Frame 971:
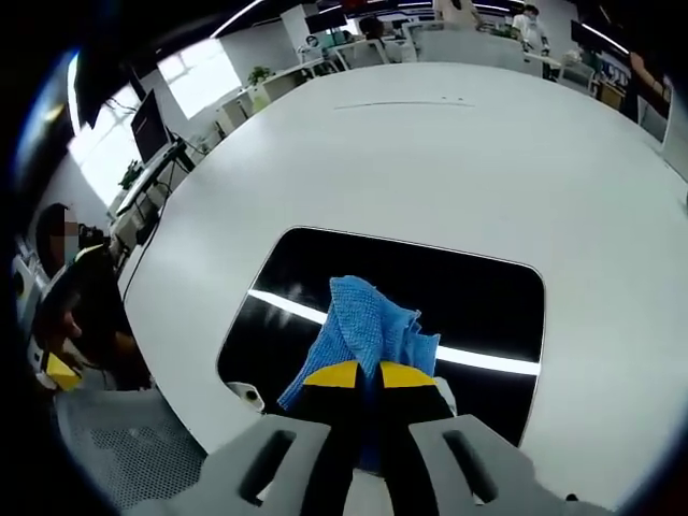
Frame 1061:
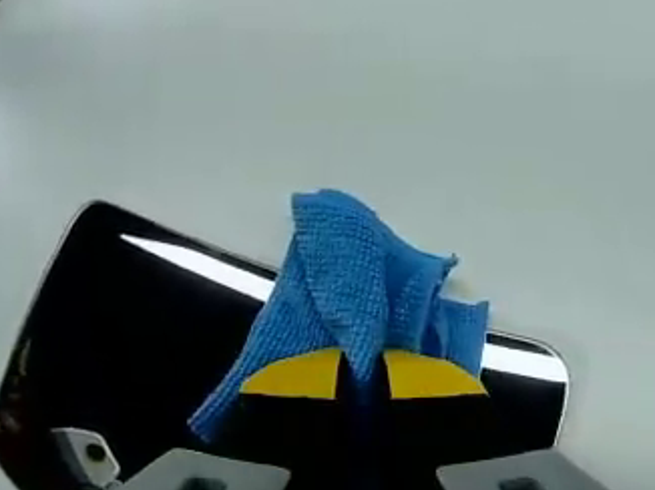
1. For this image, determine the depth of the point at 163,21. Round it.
26 centimetres
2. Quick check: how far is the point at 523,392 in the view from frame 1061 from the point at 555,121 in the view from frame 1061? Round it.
11 centimetres
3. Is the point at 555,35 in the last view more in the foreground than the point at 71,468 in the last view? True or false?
false
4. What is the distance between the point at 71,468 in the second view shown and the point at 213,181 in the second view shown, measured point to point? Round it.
15 centimetres
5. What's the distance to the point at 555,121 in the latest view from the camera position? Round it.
16 centimetres
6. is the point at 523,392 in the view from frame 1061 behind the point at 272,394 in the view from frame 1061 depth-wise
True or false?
true
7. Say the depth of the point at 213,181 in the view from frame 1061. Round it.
19 centimetres
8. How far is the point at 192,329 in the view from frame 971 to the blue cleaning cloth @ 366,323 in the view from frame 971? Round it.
20 centimetres
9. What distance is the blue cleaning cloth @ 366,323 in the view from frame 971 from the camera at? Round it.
11 centimetres
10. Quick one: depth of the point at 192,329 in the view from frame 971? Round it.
19 centimetres
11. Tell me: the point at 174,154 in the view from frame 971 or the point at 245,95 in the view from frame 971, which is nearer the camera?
the point at 174,154 in the view from frame 971
